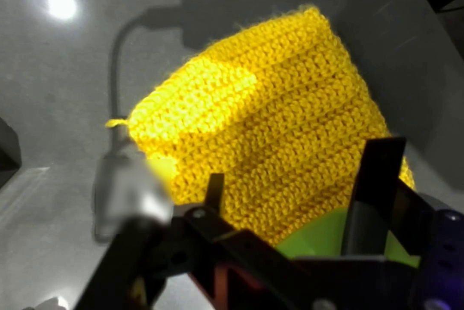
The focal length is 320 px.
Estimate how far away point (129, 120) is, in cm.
23.4
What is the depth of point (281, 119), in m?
0.231
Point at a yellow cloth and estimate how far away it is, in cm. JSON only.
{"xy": [264, 115], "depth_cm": 23.1}
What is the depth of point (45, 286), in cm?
24.7
